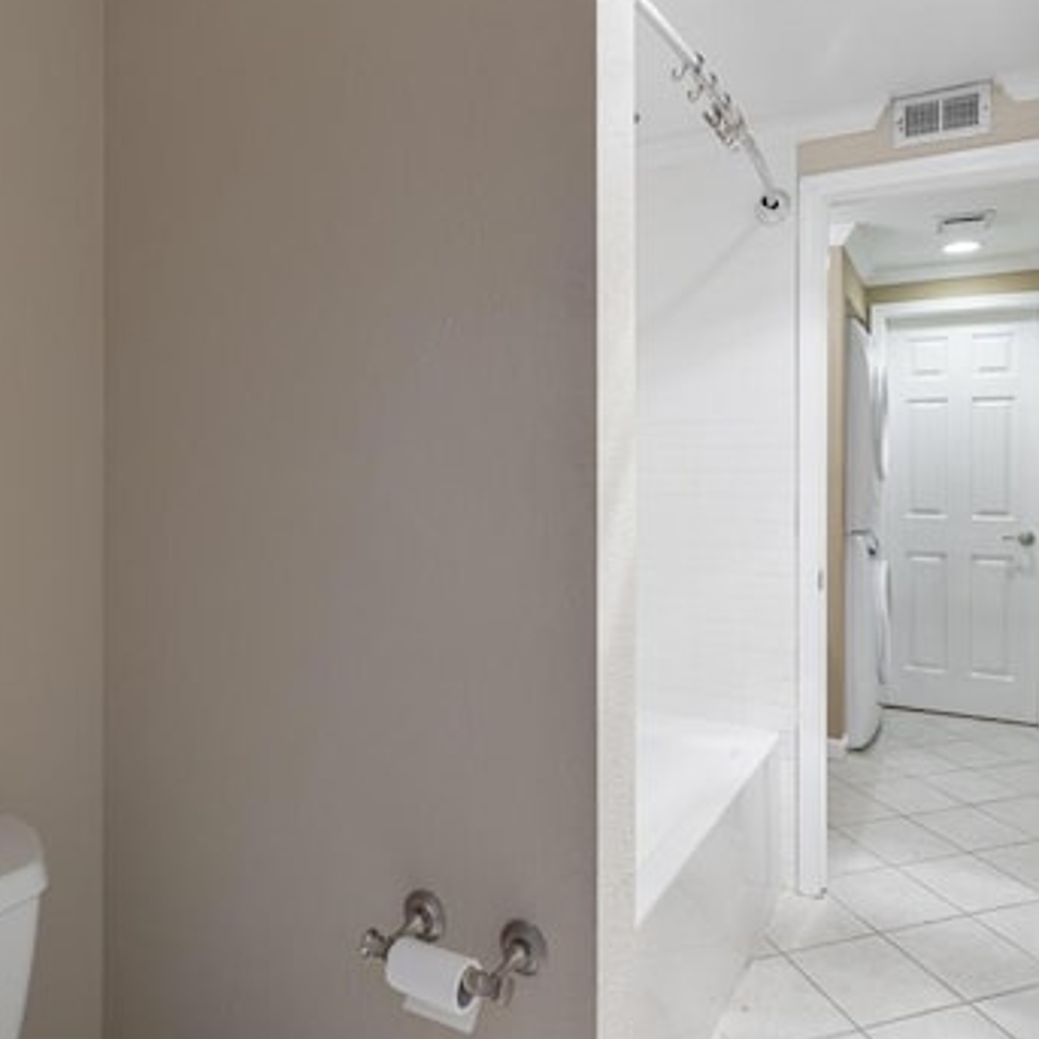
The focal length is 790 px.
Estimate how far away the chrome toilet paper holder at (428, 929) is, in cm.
93.1
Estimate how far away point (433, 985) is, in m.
0.916
